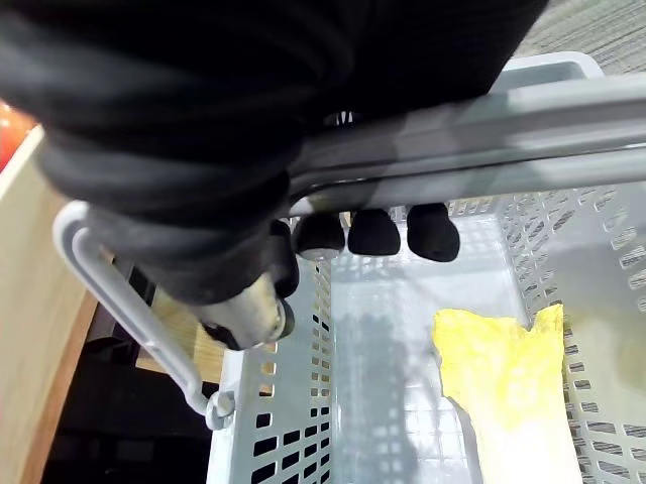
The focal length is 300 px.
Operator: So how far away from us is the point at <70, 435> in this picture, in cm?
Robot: 14.7 cm, roughly.
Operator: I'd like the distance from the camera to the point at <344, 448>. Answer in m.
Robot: 0.303 m from the camera.
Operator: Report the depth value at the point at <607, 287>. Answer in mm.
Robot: Approximately 202 mm.
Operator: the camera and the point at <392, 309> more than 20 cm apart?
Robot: yep
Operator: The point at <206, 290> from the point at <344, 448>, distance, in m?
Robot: Estimated: 0.306 m.
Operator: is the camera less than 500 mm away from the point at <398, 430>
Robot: yep
